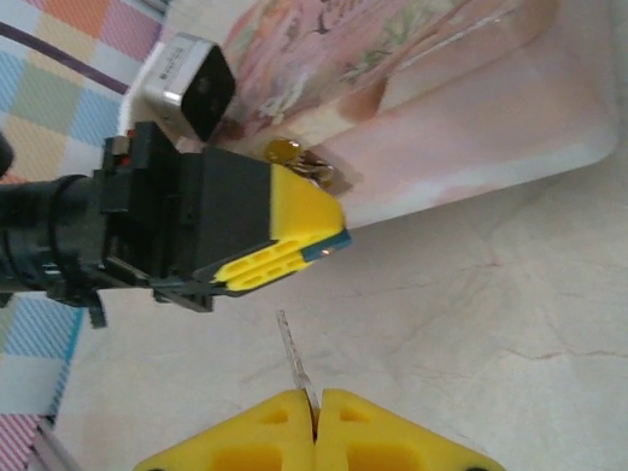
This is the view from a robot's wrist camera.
[INFO] distance from the spot at pixel x=247, y=137 to the spot at pixel x=94, y=237 (metres): 0.091
[INFO] the spot at pixel x=593, y=278 depth estimate (metres): 0.221
[INFO] the spot at pixel x=269, y=288 or the spot at pixel x=201, y=131 farther away: spot at pixel x=269, y=288
[INFO] more distant: the spot at pixel x=247, y=137 or the spot at pixel x=53, y=87: spot at pixel x=53, y=87
[INFO] camera proximity the spot at pixel x=148, y=249 vs the spot at pixel x=94, y=237: spot at pixel x=94, y=237
[INFO] the spot at pixel x=269, y=288 to the spot at pixel x=53, y=87 straight line (metres): 0.593
